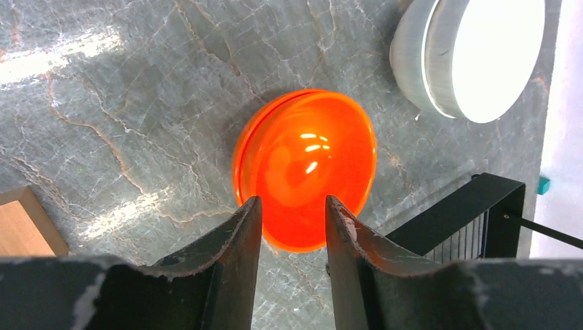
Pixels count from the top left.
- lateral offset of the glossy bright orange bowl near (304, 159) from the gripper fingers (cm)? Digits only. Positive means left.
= -1.0
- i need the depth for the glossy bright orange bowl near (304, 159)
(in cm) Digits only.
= 24.2
